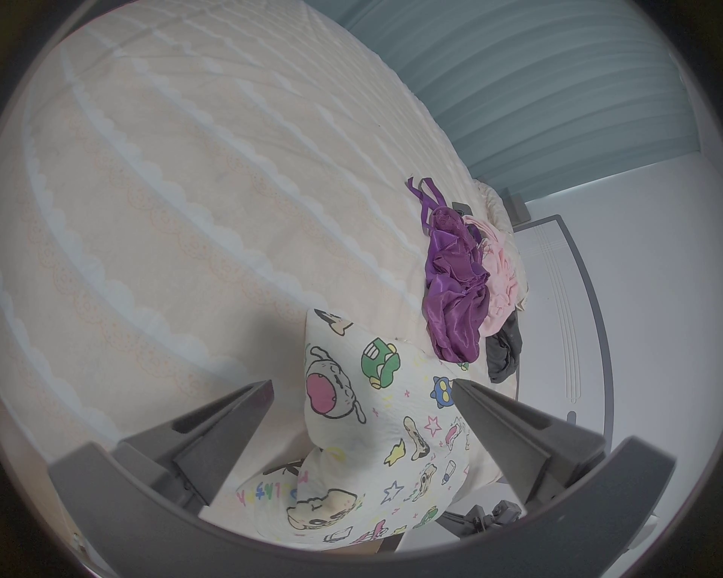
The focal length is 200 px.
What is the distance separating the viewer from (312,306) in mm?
162

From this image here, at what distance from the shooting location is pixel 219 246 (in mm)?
119

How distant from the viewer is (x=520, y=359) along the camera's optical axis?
73.4 centimetres

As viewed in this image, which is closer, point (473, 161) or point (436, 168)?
point (436, 168)

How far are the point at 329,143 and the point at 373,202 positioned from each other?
0.097 metres

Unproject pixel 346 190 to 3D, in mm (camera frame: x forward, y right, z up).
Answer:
(214, -17, 115)

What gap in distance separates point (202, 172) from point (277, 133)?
97mm

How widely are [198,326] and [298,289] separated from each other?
0.080m

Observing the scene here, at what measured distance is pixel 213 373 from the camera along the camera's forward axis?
101 mm

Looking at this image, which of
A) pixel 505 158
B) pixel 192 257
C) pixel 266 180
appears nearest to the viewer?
pixel 192 257

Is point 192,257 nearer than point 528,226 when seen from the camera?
Yes

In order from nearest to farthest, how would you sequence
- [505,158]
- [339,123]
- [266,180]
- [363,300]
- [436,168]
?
[266,180] → [363,300] → [339,123] → [436,168] → [505,158]

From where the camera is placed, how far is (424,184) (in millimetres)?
369

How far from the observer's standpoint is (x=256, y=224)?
140mm

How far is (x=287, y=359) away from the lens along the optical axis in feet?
0.451

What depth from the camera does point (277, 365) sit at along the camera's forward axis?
13.1 cm

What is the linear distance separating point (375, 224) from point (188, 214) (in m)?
0.194

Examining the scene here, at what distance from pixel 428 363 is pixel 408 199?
258 mm

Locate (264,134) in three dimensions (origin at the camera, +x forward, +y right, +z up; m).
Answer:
(0.153, -0.098, 0.157)

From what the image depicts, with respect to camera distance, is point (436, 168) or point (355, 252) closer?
point (355, 252)

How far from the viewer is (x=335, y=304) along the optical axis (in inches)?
6.99

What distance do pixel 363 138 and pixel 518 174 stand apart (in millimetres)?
1590

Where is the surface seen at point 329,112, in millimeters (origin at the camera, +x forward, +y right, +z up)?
(227, -47, 263)
